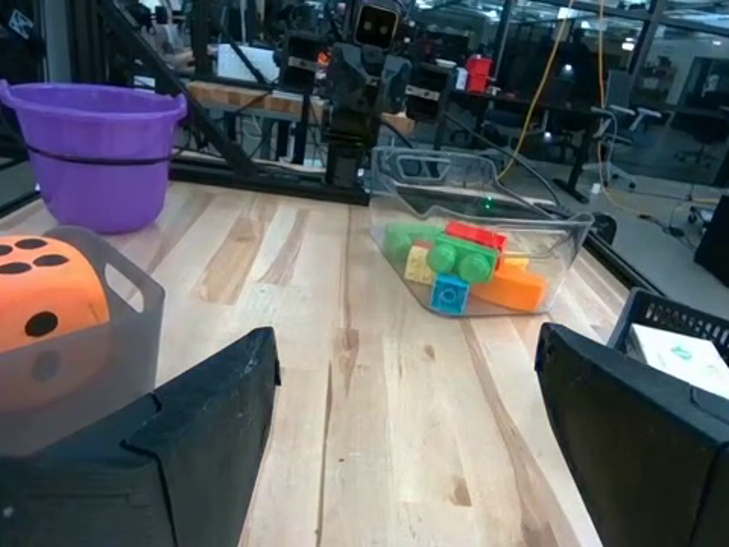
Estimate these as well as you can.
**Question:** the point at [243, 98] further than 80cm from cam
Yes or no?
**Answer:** Yes.

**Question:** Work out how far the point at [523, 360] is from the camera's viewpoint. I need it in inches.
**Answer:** Its depth is about 17.0in.

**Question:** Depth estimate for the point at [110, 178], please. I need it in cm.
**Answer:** Close to 48.0cm.

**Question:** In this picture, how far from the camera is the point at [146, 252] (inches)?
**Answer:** The depth is 20.0in.

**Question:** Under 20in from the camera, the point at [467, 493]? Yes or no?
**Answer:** Yes.

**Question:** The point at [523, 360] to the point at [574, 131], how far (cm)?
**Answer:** About 419.7cm, straight-line.

